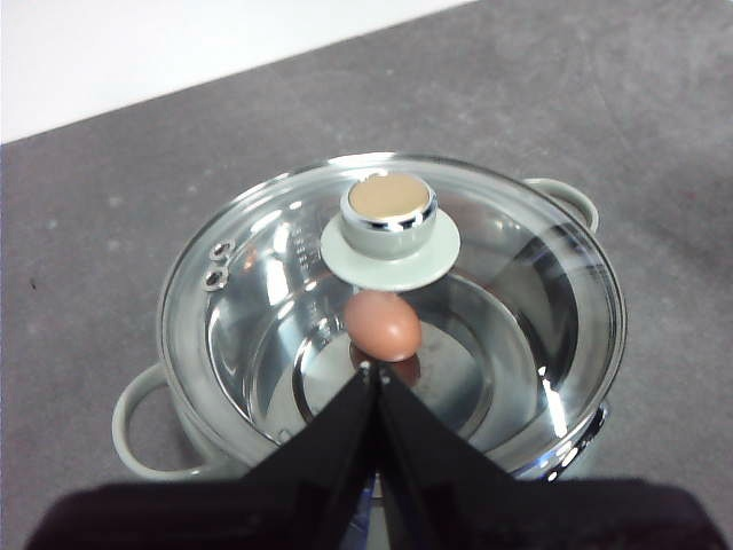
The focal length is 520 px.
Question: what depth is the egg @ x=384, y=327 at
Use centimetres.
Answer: 28.1 cm

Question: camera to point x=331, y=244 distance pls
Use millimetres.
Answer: 266 mm

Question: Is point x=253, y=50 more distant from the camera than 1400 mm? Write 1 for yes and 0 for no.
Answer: 0

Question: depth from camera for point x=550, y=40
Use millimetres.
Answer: 729 mm

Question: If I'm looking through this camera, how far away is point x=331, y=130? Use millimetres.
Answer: 616 mm

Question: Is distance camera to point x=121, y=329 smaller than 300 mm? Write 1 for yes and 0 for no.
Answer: 0

